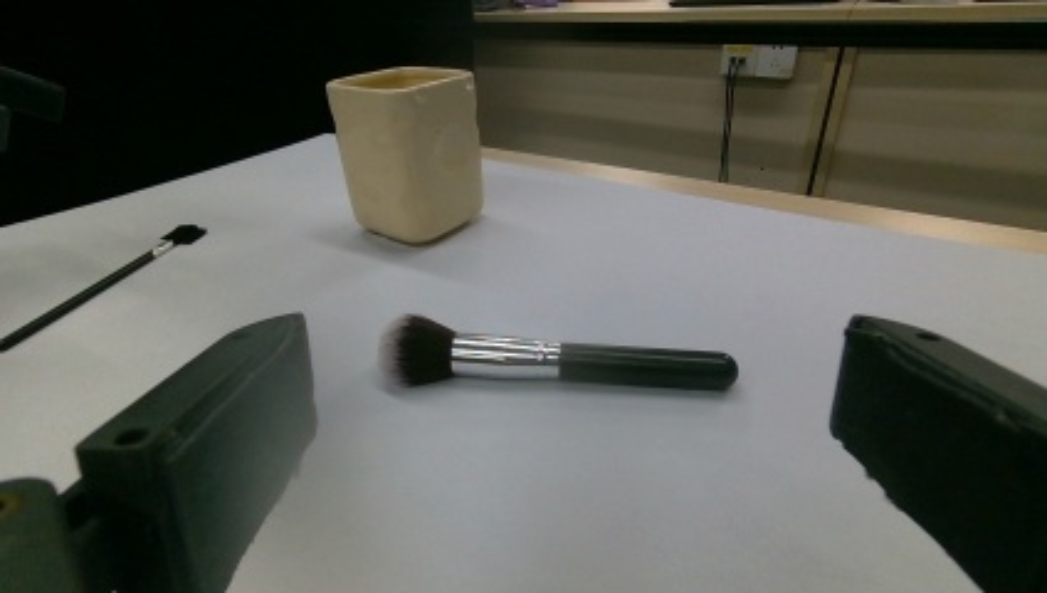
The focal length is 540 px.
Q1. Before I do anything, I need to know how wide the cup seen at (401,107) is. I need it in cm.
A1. 9.3 cm

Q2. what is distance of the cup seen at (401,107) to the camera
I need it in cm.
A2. 33.2 cm

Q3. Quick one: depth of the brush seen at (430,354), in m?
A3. 0.250 m

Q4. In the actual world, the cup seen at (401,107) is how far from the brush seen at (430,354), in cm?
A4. 17.0 cm

